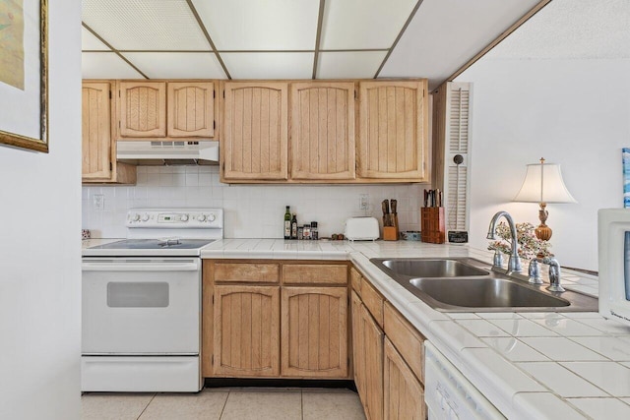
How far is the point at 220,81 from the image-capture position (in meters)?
2.63

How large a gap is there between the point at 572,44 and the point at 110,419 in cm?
405

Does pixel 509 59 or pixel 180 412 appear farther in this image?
pixel 509 59

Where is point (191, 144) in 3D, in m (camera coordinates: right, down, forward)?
(-0.88, -0.47, 2.58)

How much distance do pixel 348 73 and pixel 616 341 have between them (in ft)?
7.21

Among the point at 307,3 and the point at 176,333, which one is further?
the point at 176,333

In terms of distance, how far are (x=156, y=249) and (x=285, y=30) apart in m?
1.54

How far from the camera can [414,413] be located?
105cm

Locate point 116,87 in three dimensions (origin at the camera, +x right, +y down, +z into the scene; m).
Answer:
(-1.44, -0.90, 2.62)

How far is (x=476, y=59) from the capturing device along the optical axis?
2324 mm

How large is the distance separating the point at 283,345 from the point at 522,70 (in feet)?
9.45

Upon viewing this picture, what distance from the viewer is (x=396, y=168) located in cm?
262

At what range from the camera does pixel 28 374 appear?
885 millimetres

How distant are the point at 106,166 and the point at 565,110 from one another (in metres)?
3.65

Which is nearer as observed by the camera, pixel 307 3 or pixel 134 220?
pixel 307 3

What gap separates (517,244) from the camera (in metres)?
1.50

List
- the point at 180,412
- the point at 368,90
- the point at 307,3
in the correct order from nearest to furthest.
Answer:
1. the point at 307,3
2. the point at 180,412
3. the point at 368,90

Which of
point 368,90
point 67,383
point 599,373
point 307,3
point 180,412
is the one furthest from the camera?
point 368,90

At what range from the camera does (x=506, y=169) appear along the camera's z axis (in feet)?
9.77

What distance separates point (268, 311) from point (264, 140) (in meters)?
1.20

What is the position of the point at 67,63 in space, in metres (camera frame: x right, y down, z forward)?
(-0.71, -0.42, 1.04)

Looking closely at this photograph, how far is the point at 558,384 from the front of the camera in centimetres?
59

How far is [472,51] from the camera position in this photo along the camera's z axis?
7.30ft
